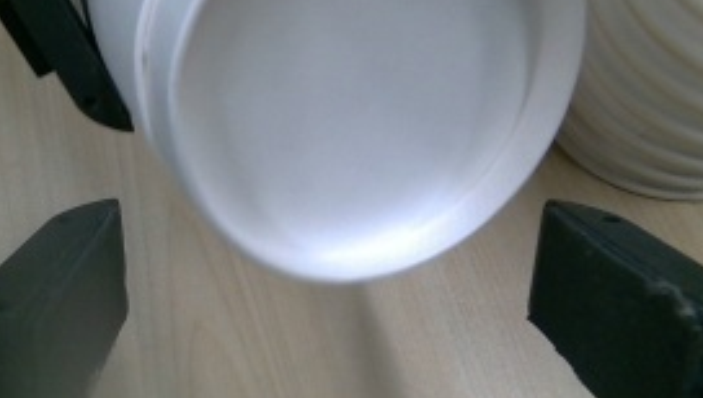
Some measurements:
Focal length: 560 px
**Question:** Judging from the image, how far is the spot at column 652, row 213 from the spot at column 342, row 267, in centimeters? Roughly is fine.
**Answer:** 14 centimeters

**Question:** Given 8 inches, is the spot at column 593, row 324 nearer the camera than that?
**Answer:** Yep

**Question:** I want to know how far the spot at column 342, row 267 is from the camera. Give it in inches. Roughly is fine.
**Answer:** 3 inches

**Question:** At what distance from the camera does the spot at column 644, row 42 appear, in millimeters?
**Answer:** 147 millimeters

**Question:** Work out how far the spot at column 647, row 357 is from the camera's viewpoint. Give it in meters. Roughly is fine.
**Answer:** 0.08 meters

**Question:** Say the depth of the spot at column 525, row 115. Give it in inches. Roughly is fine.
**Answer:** 4 inches

